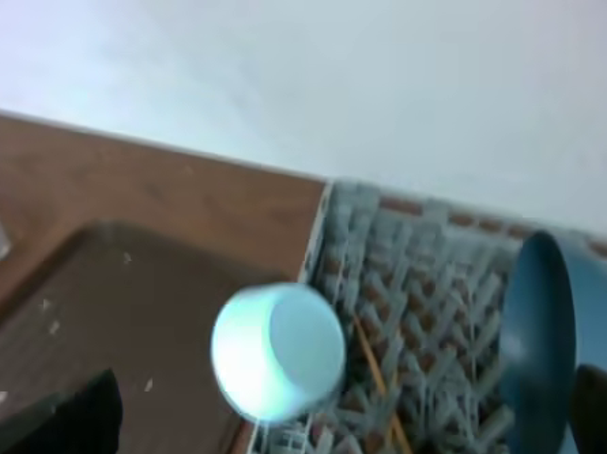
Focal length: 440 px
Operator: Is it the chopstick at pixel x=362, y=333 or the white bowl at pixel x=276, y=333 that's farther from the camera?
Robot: The chopstick.
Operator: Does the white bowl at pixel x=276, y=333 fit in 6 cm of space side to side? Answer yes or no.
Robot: No.
